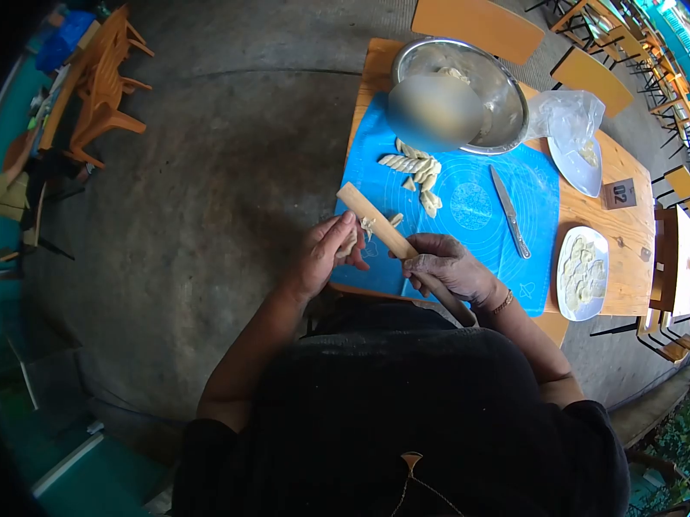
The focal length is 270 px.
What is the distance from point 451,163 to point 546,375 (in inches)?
16.29

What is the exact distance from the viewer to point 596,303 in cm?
47.0

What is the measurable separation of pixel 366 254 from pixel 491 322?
24.7 cm

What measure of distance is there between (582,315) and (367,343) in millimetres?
630

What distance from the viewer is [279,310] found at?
0.305 m

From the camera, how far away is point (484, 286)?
285 millimetres

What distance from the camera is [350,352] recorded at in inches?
9.36

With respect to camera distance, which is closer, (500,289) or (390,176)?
(500,289)

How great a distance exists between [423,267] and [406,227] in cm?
18.5

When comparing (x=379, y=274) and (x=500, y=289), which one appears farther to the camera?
(x=379, y=274)

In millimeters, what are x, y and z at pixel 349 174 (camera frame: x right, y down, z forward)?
(7, -154, 471)

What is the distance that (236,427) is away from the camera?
0.195m

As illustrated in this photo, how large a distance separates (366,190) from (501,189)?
0.924ft

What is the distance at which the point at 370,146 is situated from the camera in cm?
47.0

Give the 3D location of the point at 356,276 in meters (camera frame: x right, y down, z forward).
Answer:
(0.020, 0.032, 0.474)

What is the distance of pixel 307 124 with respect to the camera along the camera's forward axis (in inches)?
48.01

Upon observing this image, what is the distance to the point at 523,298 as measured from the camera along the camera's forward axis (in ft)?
1.568

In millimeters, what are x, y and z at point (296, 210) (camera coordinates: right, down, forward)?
(-230, -226, 1235)

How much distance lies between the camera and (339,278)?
0.470 meters

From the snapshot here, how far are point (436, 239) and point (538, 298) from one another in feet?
1.218

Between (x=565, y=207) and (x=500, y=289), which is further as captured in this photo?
(x=565, y=207)
